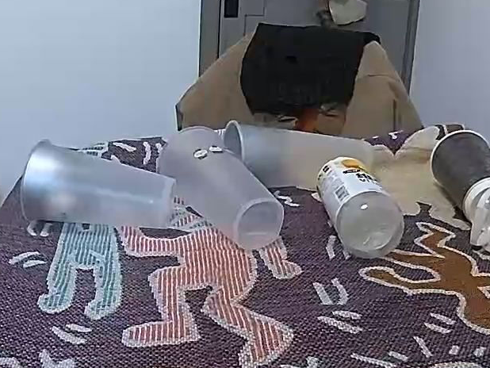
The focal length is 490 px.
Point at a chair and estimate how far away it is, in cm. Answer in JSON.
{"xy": [304, 82], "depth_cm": 111.2}
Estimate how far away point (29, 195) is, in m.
0.42
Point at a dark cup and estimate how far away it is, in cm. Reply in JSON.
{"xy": [466, 162], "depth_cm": 56.1}
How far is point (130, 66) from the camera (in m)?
1.64
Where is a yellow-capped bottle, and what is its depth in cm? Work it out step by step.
Position in the image: (359, 209)
Opposite edges: (329, 221), (388, 192)
Apparent size = √((388 - 329)² + (221 - 192)²) = 66 px
Real size ≈ 6.1 cm
Distance from the camera = focal length · real size / apparent size = 490 · 6.1 / 66 = 45.3 cm
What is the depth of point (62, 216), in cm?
44.3
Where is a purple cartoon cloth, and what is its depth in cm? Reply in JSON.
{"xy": [319, 360], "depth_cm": 33.2}
